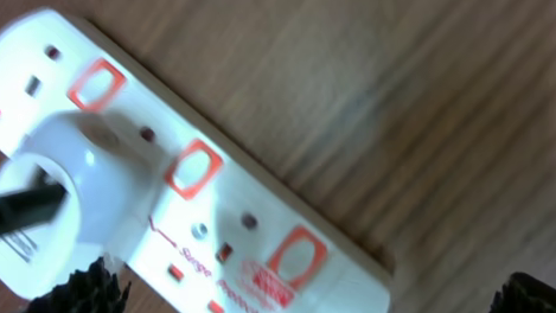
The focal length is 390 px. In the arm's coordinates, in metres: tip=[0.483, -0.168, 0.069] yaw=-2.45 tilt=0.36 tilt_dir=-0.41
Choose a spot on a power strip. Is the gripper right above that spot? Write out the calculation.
Power strip: at (267, 278)
Where the gripper would land: (346, 213)
Gap right in the picture ≈ -0.027 m
Gap up in the picture ≈ -0.020 m
Picture right, in the arm's axes = (cos(yaw), sin(yaw)) = (cos(-2.45), sin(-2.45)) = (-0.770, -0.638)
Picture up, in the arm's axes = (-sin(yaw), cos(yaw)) = (0.638, -0.770)
Move = gap right · picture right + gap up · picture up = -0.027 · (-0.770, -0.638) + (-0.020) · (0.638, -0.770) = (0.008, 0.033) m
Target = tip + move = (0.483, -0.168) + (0.008, 0.033) = (0.491, -0.135) m
Distance to move = √(0.008² + 0.033²) = 0.034 m
Lined up (within 0.02 m)? 0.034 ≥ 0.02, so no
